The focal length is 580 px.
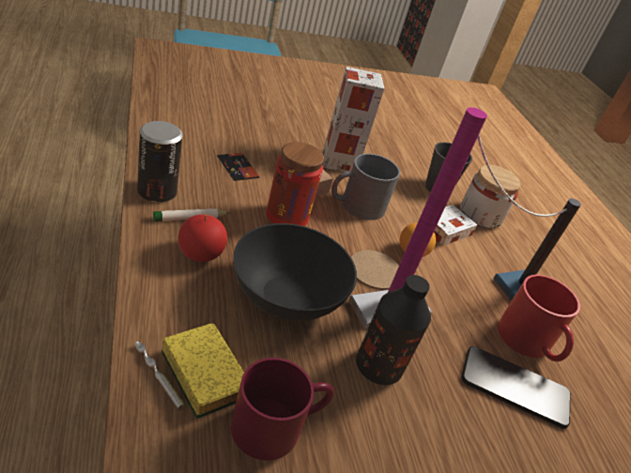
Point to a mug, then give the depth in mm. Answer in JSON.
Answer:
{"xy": [366, 189], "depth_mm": 1027}

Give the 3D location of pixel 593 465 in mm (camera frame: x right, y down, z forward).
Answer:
(363, 298, 762)

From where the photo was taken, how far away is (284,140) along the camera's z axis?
4.000ft

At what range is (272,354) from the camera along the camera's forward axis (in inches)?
30.73

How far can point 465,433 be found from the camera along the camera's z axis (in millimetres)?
754

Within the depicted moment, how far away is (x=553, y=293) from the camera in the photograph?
907mm

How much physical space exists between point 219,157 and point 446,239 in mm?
453

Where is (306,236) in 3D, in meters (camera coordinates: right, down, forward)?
(-0.014, -0.001, 0.904)

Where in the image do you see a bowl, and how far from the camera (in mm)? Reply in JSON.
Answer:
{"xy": [293, 271], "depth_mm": 904}

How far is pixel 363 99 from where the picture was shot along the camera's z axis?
107.6cm

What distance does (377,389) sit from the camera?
77.6 cm

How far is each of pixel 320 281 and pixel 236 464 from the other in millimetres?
321

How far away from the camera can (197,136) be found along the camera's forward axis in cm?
115.3

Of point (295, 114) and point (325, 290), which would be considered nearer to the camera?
point (325, 290)

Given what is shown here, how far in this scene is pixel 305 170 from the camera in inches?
36.01

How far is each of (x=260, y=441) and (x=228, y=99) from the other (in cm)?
85.8

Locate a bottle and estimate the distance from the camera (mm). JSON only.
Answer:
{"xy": [394, 332], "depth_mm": 721}

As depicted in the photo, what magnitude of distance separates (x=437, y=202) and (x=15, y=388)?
1307mm

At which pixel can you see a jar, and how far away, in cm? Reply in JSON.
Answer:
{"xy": [489, 197], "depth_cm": 109.0}

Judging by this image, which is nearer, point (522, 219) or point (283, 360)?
point (283, 360)

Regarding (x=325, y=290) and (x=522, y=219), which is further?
(x=522, y=219)
